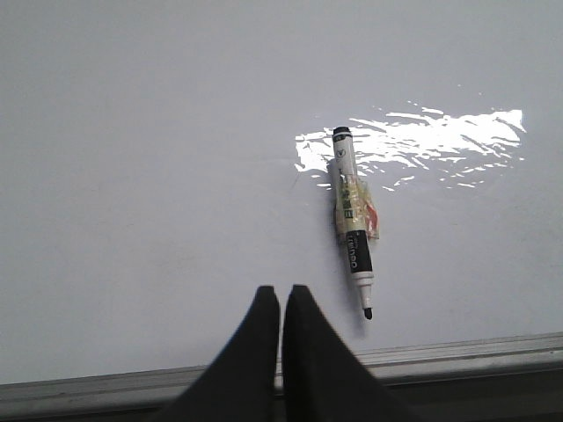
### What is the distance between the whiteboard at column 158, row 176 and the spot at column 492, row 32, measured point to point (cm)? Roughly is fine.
approximately 31 centimetres

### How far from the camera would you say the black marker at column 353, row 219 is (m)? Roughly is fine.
approximately 0.30 metres

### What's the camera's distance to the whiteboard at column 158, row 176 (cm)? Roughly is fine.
approximately 34 centimetres

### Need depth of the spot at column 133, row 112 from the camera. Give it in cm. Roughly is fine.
approximately 36 centimetres

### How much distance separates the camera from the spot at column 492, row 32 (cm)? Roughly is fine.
approximately 39 centimetres

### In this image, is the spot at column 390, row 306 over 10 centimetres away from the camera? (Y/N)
Y

